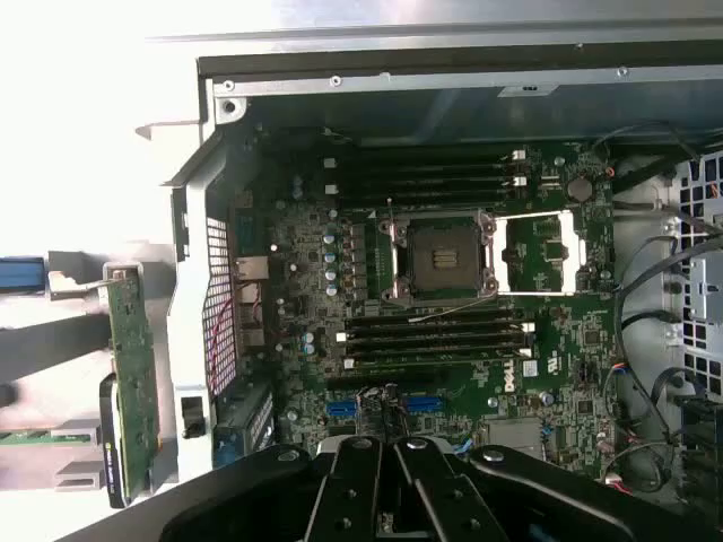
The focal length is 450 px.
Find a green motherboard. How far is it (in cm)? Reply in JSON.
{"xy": [388, 288], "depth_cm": 36.0}
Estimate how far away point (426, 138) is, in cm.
34.2
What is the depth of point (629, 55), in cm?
20.9
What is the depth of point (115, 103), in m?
0.364
